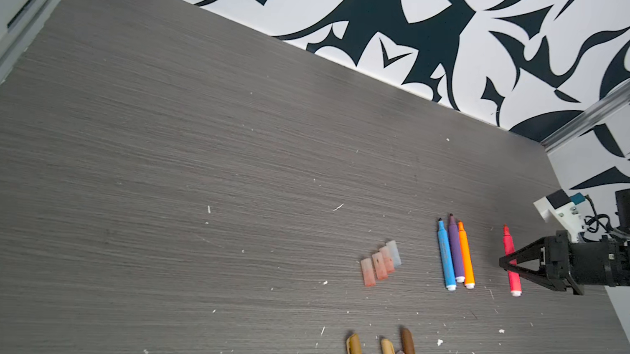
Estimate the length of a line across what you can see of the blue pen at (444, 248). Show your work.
Real span: about 12.3 cm
Edges: (439, 218), (452, 290)
Apparent span = sqrt((452 - 439)^2 + (290 - 218)^2) = 73 px
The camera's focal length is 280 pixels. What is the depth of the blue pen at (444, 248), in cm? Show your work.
Depth = focal length * real span / apparent span = 280 * 12.3 / 73 = 47.2 cm
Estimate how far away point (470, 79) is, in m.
0.690
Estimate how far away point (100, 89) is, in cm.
37.5
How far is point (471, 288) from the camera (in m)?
0.484
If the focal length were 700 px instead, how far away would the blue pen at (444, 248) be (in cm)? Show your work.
Depth = focal length * real span / apparent span = 700 * 12.3 / 73 = 117.9 cm
